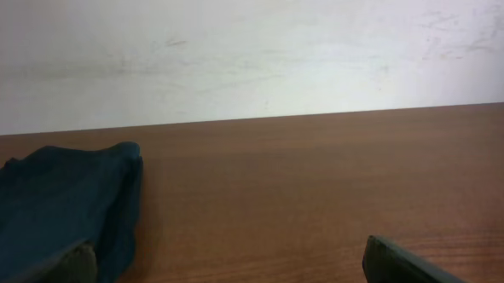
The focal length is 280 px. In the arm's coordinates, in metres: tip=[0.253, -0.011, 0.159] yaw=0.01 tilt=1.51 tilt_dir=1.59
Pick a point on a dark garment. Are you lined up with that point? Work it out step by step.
Dark garment: at (49, 203)
Going straight down, the gripper lands: below the picture
Error right in the picture ≈ -0.219 m
Error up in the picture ≈ 0.186 m
Picture right, in the arm's axes = (cos(yaw), sin(yaw)) = (cos(0.01), sin(0.01)) = (1.000, 0.010)
Picture up, in the arm's axes = (-sin(yaw), cos(yaw)) = (-0.010, 1.000)
Move = error right × picture right + error up × picture up = -0.219 × (1.000, 0.010) + 0.186 × (-0.010, 1.000) = (-0.221, 0.184) m
New position = tip + move = (0.253, -0.011) + (-0.221, 0.184) = (0.032, 0.173) m
Length of the move = √((-0.221)² + 0.184²) = 0.288 m
Lined up (within 0.02 m)? 0.288 ≥ 0.02, so no
